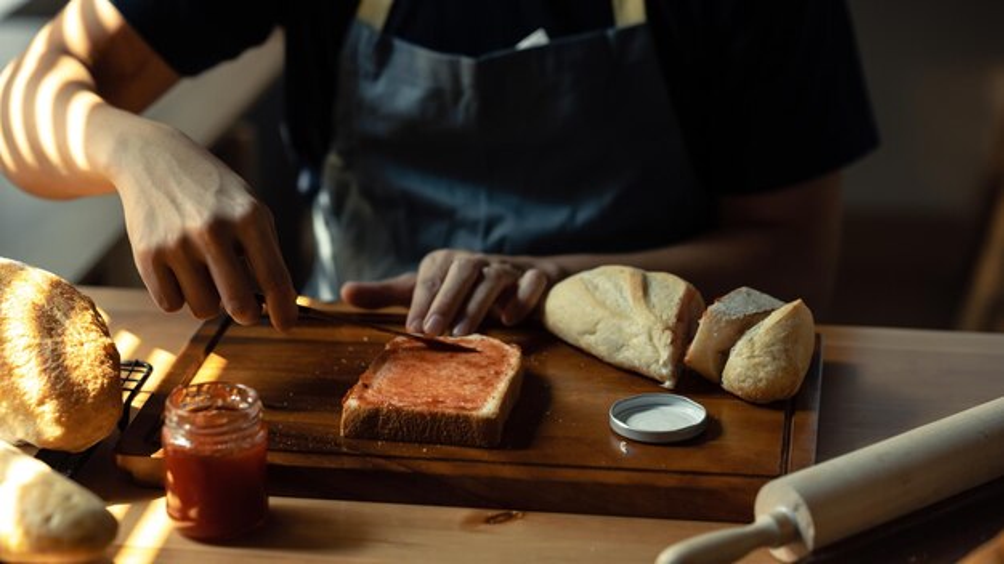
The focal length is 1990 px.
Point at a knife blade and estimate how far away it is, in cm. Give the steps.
Pixel: (376, 327)
Opposite edges: (255, 297), (477, 351)
Size in the image = √((477 - 255)² + (351 - 297)²) = 228 px
Actual size ≈ 15.9 cm
Depth = focal length · actual size / size in the image = 1990 · 15.9 / 228 = 138.8 cm
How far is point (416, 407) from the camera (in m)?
1.272
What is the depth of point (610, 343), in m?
1.380
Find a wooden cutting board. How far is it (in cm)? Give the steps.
Pixel: (531, 443)
Opposite edges: (151, 399), (810, 462)
Size in the image = √((810 - 151)² + (462 - 399)²) = 662 px
Actual size ≈ 42.2 cm
Depth = focal length · actual size / size in the image = 1990 · 42.2 / 662 = 126.9 cm
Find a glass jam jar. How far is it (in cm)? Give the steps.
Pixel: (215, 460)
Opposite edges: (212, 382), (218, 539)
Size in the image = √((218 - 212)² + (539 - 382)²) = 157 px
Actual size ≈ 9.4 cm
Depth = focal length · actual size / size in the image = 1990 · 9.4 / 157 = 119.1 cm
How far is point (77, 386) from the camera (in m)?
1.239
